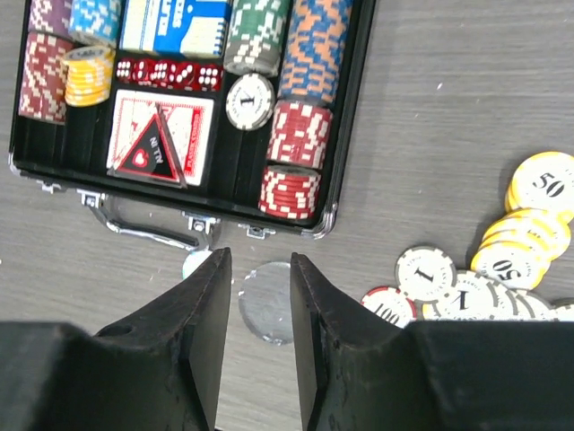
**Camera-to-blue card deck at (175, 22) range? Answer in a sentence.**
Along the camera's viewing axis, the blue card deck at (175, 22) is 29.4 centimetres out.

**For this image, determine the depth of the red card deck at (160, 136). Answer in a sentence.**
The z-distance from the camera to the red card deck at (160, 136) is 29.4 centimetres.

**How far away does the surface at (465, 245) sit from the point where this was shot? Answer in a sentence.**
Along the camera's viewing axis, the surface at (465, 245) is 27.1 centimetres out.

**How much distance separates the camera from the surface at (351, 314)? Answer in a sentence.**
Seen from the camera, the surface at (351, 314) lies at a depth of 8.6 centimetres.

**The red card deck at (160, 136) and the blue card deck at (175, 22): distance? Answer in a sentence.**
From the red card deck at (160, 136) to the blue card deck at (175, 22) it is 8.9 centimetres.

